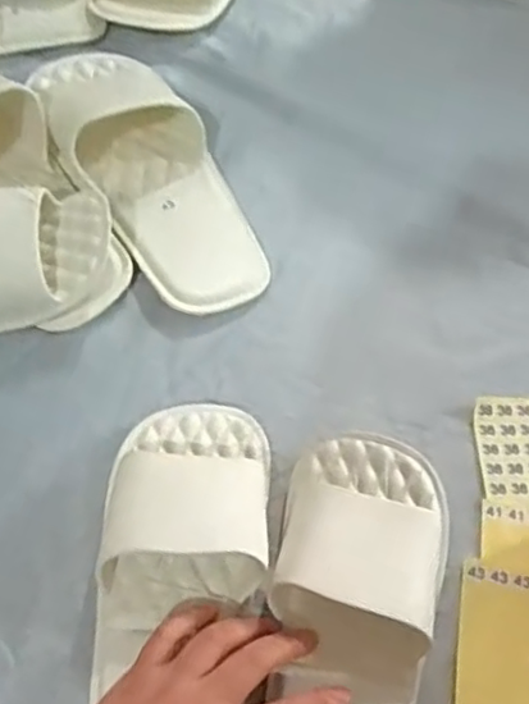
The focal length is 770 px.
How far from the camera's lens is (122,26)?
0.71 m

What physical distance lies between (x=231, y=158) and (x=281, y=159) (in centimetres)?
3.9

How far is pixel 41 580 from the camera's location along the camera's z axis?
0.45m

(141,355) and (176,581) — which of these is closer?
(176,581)

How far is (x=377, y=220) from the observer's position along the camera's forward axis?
59.0 cm

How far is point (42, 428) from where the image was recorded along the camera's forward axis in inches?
19.68

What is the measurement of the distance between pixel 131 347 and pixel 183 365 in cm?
3.9

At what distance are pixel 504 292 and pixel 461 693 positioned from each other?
284mm

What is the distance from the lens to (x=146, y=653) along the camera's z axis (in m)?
0.40

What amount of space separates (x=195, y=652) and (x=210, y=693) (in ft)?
0.08

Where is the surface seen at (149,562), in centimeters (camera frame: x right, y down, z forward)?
(-6.9, 12.6, 43.9)

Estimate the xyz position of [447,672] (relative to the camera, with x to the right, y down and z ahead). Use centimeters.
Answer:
(10.6, 18.8, 43.1)

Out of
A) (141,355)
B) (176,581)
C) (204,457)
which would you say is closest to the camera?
(176,581)

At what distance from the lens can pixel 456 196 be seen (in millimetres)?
601

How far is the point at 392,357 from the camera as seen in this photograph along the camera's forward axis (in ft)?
1.76

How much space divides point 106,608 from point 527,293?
0.37 m

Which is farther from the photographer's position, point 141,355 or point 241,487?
point 141,355

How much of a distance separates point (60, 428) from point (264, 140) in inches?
11.31

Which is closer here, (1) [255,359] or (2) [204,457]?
(2) [204,457]

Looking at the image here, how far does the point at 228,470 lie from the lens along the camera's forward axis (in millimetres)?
483

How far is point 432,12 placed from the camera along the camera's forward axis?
713mm

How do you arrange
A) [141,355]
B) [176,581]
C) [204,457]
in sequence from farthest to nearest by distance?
[141,355], [204,457], [176,581]

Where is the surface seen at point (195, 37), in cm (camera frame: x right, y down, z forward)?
(-6.2, -26.1, 70.0)
